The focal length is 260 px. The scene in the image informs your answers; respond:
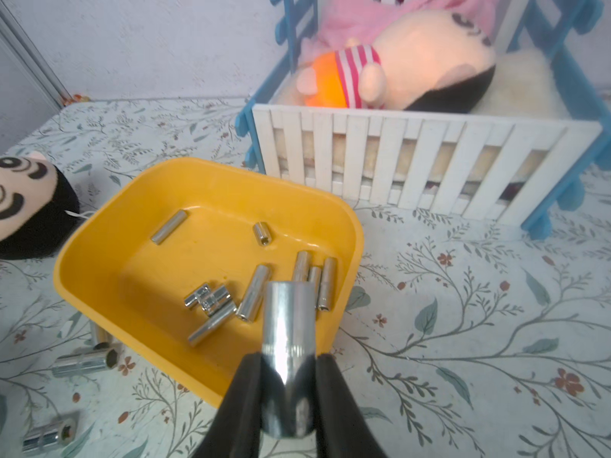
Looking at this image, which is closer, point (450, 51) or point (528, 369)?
point (528, 369)

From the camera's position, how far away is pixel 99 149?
42.7 cm

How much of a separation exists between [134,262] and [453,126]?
0.33 m

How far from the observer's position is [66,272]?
0.20 m

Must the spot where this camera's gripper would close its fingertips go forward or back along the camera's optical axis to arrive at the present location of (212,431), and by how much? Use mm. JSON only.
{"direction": "back", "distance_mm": 35}

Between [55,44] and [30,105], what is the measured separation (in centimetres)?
14.9

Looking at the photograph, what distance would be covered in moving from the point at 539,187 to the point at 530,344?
0.12 meters

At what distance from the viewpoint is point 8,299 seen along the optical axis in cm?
26.3

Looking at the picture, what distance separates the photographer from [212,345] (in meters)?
0.22

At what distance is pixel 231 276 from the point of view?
10.15 inches

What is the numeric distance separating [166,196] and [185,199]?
0.072ft

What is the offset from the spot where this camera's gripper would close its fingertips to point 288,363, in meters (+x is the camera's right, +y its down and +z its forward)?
(0.001, -0.007, -0.010)

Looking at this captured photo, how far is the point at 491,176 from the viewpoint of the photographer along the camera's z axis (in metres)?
0.24

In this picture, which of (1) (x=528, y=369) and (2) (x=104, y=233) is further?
(2) (x=104, y=233)

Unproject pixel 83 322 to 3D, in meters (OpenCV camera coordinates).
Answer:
(-0.223, 0.087, 0.242)

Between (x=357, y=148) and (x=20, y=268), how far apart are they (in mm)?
418

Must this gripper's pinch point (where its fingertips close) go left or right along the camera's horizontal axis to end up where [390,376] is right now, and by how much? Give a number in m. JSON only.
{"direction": "right", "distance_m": 0.071}

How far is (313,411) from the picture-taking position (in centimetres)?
8.7

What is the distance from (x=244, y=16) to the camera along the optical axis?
1.434 ft

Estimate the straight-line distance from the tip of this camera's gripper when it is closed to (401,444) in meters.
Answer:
0.14

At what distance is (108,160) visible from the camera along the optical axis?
1.324 feet

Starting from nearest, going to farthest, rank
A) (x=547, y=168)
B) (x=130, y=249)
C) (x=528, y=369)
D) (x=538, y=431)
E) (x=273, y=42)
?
(x=538, y=431) → (x=528, y=369) → (x=547, y=168) → (x=130, y=249) → (x=273, y=42)

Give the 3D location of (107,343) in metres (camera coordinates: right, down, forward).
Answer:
(-0.183, 0.098, 0.224)

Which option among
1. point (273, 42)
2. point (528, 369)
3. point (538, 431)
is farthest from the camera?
point (273, 42)

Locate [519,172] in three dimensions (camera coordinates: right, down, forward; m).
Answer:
(0.181, -0.046, 0.233)

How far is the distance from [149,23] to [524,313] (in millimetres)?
685

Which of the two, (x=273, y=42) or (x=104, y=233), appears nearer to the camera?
(x=104, y=233)
